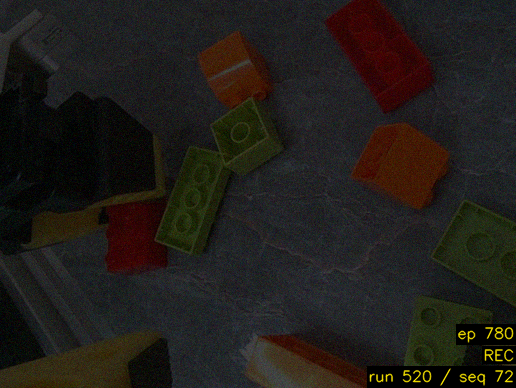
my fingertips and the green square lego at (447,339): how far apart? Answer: about 0.100 meters
